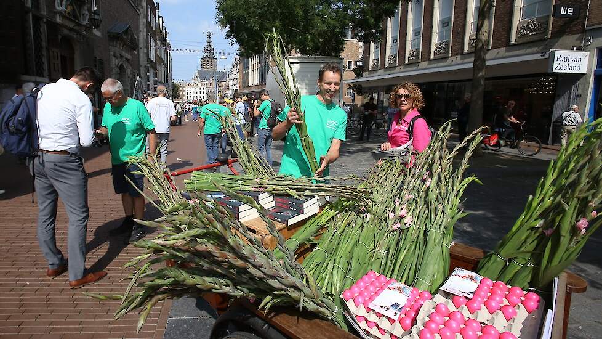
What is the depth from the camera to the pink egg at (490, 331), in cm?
143.3
